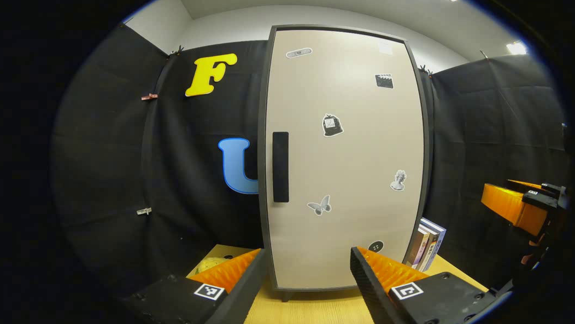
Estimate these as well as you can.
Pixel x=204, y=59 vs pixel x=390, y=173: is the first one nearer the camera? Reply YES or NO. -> NO
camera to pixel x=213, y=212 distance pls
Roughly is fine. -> around 879 millimetres
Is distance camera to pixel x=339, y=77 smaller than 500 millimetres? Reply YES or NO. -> YES
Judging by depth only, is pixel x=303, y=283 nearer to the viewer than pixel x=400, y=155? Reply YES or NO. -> NO
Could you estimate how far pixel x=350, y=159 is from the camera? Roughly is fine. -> around 358 millimetres
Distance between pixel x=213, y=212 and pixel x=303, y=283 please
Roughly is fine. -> around 667 millimetres
